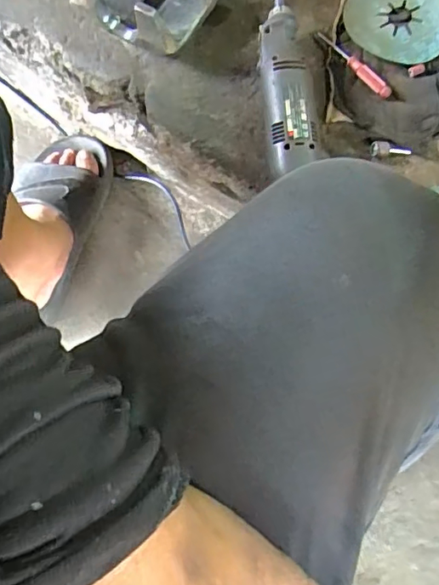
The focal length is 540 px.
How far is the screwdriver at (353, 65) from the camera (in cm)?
52.1
